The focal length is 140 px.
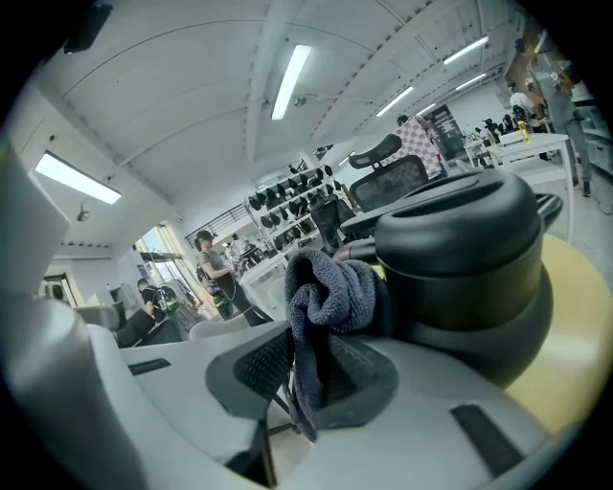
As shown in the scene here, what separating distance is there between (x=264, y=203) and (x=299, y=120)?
2.026 meters

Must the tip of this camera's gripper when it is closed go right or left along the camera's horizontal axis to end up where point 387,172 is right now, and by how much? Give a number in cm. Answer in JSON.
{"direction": "right", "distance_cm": 53.1}

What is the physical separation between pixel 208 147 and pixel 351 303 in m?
3.024

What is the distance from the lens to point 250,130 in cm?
197.8

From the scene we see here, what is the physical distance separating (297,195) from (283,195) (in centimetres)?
28.6

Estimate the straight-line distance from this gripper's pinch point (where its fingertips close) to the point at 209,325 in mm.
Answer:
1014

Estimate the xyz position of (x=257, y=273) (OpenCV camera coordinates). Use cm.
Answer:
(-54.2, 26.9, 153.3)

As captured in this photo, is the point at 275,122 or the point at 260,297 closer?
the point at 260,297

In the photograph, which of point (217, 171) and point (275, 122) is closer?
point (275, 122)

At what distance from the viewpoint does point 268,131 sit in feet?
7.874

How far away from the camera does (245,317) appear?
99.8 cm

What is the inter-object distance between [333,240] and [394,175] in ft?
3.560

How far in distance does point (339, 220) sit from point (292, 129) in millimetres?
2596

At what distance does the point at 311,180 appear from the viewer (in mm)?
3132

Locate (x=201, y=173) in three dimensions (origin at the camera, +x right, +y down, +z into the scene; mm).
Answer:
(-2116, -1523, 2350)

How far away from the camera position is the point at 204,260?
1.547 m

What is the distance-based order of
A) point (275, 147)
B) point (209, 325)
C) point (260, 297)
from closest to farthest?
1. point (209, 325)
2. point (260, 297)
3. point (275, 147)

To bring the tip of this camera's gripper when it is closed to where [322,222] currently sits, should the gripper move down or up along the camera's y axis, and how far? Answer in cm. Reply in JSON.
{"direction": "up", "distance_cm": 36.4}

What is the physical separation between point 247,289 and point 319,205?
4.105 ft

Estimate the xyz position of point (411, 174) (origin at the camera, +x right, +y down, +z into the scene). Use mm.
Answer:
(667, -473, 741)

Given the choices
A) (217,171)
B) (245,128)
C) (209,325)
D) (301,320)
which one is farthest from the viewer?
(217,171)

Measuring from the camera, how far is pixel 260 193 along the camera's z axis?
8.013ft

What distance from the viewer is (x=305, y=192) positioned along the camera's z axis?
283.0cm

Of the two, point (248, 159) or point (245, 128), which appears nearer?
point (245, 128)

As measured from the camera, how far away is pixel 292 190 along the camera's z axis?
2960 mm

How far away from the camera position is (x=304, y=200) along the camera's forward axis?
2791mm

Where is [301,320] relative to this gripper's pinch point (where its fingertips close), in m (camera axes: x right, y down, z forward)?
(0.004, -0.007, -0.018)
